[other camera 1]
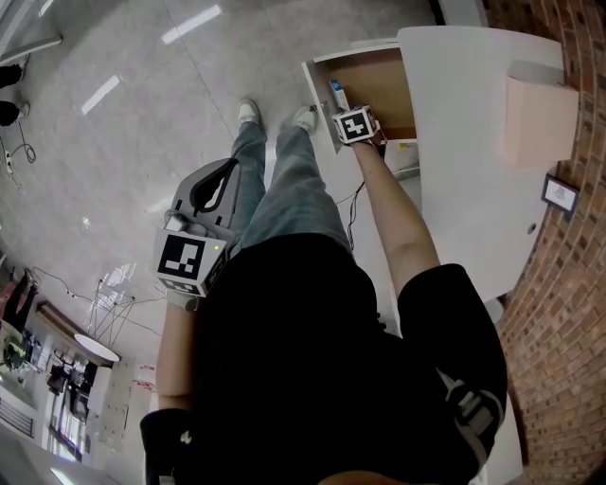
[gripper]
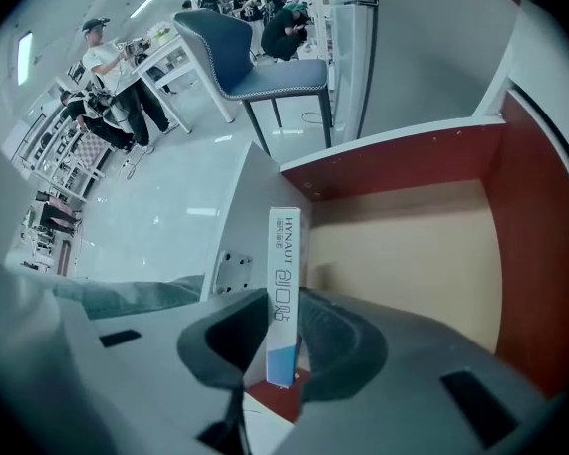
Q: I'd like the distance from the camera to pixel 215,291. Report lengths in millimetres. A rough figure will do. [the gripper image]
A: Pixel 215,291 sits about 123 mm away.
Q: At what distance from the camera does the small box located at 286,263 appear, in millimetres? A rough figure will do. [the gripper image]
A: It's roughly 101 mm from the lens.
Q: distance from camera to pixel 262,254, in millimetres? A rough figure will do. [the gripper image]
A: Its depth is about 165 mm.
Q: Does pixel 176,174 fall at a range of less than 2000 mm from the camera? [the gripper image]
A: Yes.
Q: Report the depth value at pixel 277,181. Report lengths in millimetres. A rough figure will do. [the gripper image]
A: 186 mm, roughly.
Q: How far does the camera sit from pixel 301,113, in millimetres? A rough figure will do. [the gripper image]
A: Roughly 859 mm from the viewpoint.
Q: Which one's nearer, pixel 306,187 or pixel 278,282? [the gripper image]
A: It's pixel 278,282.
